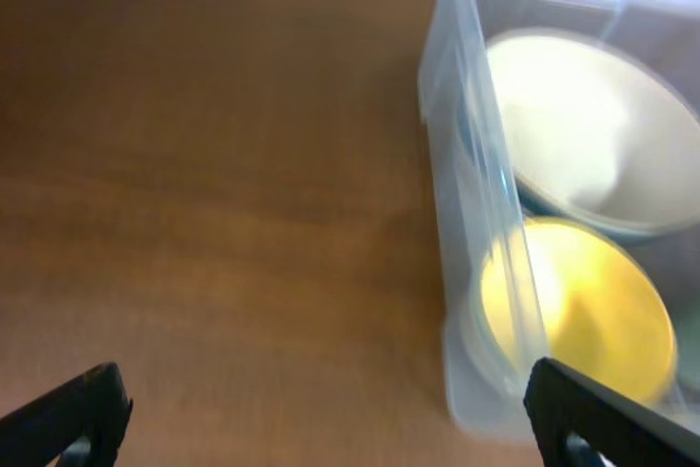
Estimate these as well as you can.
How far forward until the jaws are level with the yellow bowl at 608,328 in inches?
6.6
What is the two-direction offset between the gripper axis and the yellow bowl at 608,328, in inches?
right 7.8, then down 4.7
